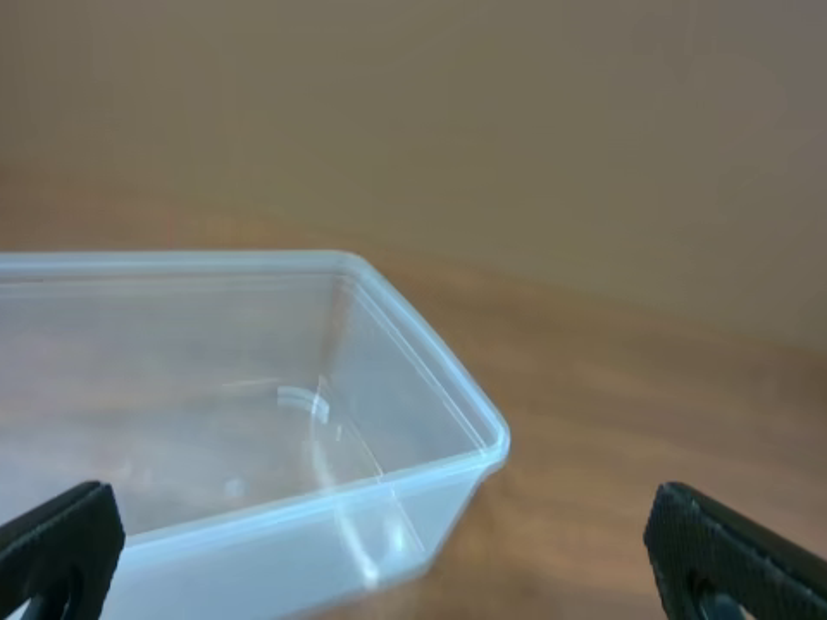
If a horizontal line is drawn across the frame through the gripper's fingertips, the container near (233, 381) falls above it.
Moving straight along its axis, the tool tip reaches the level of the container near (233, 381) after 25.9 centimeters.
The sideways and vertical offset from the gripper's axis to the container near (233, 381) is 10.9 centimeters to the left and 14.3 centimeters down.
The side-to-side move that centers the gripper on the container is 10.9 centimeters to the left.
